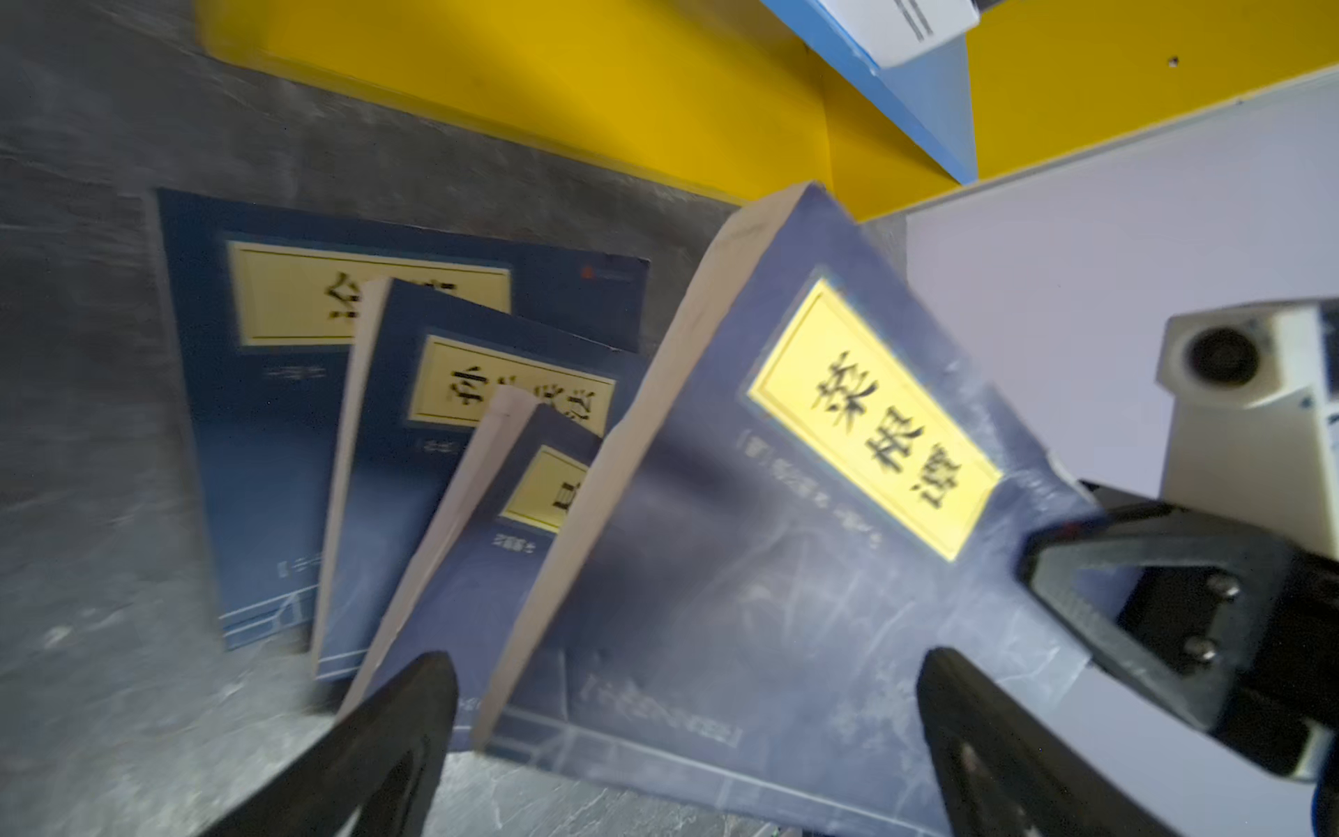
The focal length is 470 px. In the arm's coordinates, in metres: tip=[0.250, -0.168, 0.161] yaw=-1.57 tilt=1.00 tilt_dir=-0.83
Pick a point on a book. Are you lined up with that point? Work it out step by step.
Book: at (262, 268)
Spot straight below the gripper: (636, 670)
Offset right in the picture ~ -0.053 m
Offset up in the picture ~ 0.099 m
Picture right, in the arm's axes = (cos(yaw), sin(yaw)) = (cos(-1.57), sin(-1.57)) = (0.001, -1.000)
Picture up, in the arm's axes = (-sin(yaw), cos(yaw)) = (1.000, 0.001)
Move = offset right * picture right + offset up * picture up = -0.053 * (0.001, -1.000) + 0.099 * (1.000, 0.001) = (0.099, 0.053) m
Goal = tip + move = (0.250, -0.168) + (0.099, 0.053) = (0.349, -0.115) m
Length of the move = sqrt(0.099**2 + 0.053**2) = 0.112 m
Lined up (within 0.02 m)? 0.112 >= 0.02, so no
